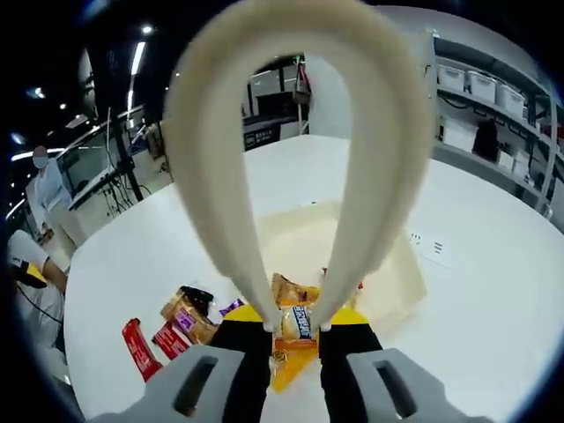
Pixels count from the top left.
**Question:** I'd like to know which is nearer the camera: the pale yellow container at 291,239 or pixel 148,139.
**Answer:** The pale yellow container at 291,239.

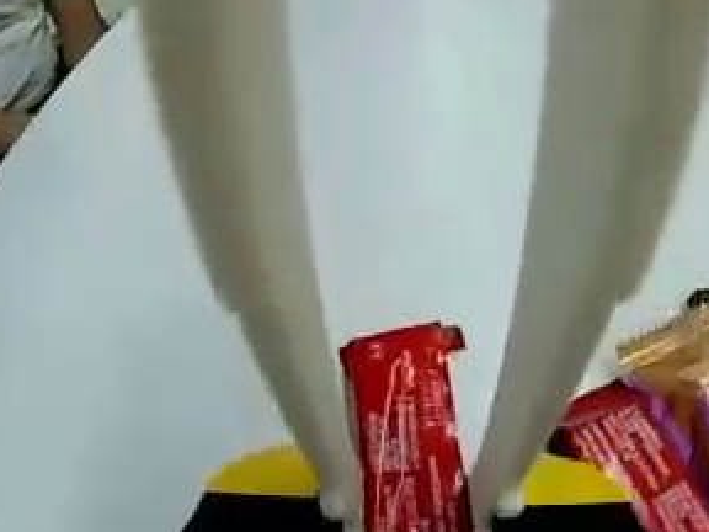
**Question:** I'd like to know which is nearer the camera: the red snack packet at 412,459 or pixel 25,387.
**Answer:** The red snack packet at 412,459.

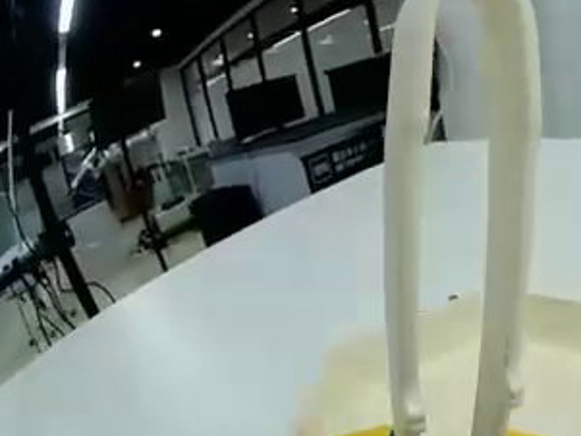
**Question:** I'd like to know which is nearer the camera: pixel 462,14 or pixel 184,178.
**Answer:** Pixel 462,14.

